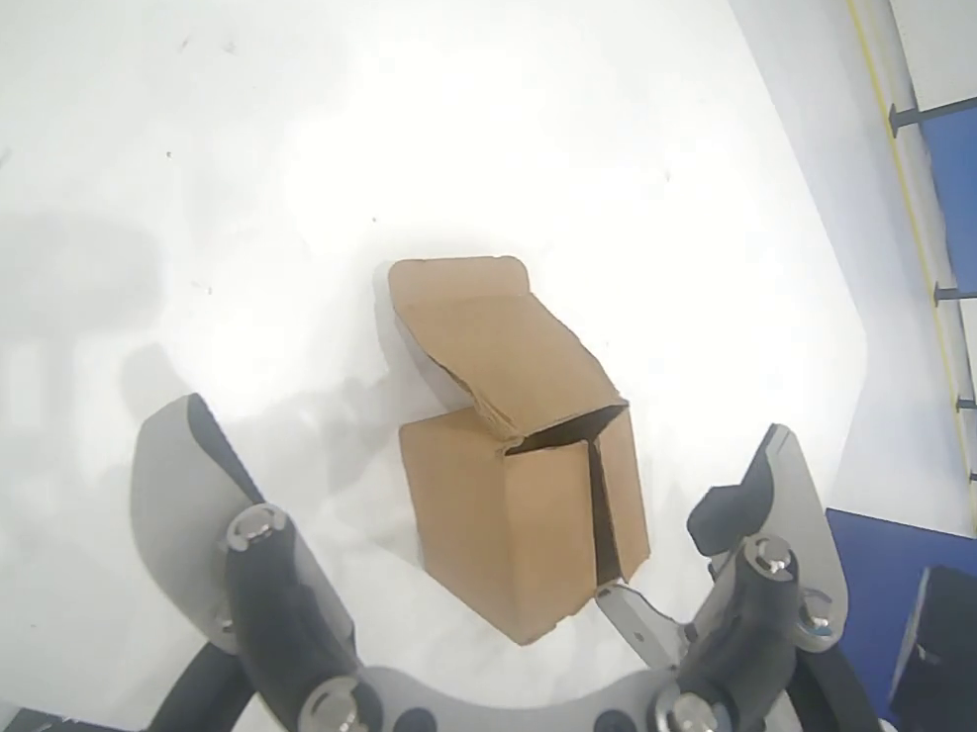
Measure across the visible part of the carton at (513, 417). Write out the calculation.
Actual size ≈ 17.7 cm
Opposite edges: (490, 258), (545, 633)
Size in pixels = √((545 - 490)² + (633 - 258)²) = 379 px
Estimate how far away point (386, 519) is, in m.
0.234
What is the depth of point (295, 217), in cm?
20.1
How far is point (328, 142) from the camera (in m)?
0.207
